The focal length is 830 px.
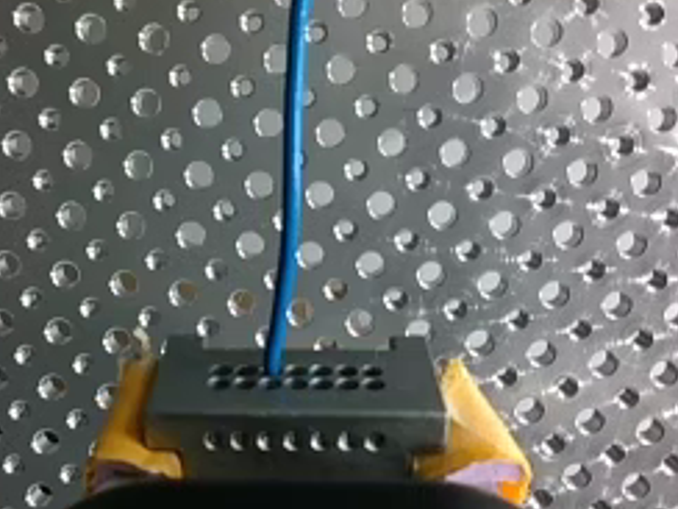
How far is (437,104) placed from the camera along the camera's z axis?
0.267 metres

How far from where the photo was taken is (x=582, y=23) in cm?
26.4

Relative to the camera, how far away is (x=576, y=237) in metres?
0.276

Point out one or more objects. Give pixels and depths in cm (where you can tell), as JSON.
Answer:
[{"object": "blue cable", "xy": [290, 148]}, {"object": "grey connector", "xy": [298, 396], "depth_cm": 11.6}]

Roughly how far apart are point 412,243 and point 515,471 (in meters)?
0.164

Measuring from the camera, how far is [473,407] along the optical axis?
0.124 metres

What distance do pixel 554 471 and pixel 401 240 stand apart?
94mm

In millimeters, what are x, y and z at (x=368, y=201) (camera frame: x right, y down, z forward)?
(9, -17, 273)

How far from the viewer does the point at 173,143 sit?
27.0 cm

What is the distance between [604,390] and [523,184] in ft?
0.243

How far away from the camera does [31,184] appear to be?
0.883 ft

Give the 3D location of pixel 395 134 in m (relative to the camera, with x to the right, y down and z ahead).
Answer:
(0.018, -0.038, 0.269)

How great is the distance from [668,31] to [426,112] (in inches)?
2.99

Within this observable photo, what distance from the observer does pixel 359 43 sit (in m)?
0.264

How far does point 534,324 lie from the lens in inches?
10.99
